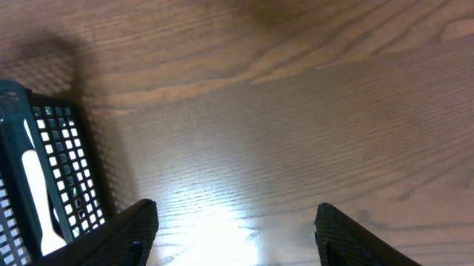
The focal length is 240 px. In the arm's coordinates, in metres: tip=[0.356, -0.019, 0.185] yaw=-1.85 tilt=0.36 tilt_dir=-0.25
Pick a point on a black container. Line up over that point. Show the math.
Black container: at (37, 111)
Spot straight below the gripper: (237, 150)
Gap right in the picture ~ -0.185 m
Gap up in the picture ~ 0.045 m
Picture right, in the arm's axes = (cos(yaw), sin(yaw)) = (cos(-1.85), sin(-1.85)) = (-0.276, -0.961)
Picture up, in the arm's axes = (-sin(yaw), cos(yaw)) = (0.961, -0.276)
Move = gap right * picture right + gap up * picture up = -0.185 * (-0.276, -0.961) + 0.045 * (0.961, -0.276) = (0.094, 0.165) m
Goal = tip + move = (0.356, -0.019) + (0.094, 0.165) = (0.450, 0.146) m
Length of the move = sqrt(0.094**2 + 0.165**2) = 0.190 m
Already lined up (within 0.02 m)? 0.190 >= 0.02, so no
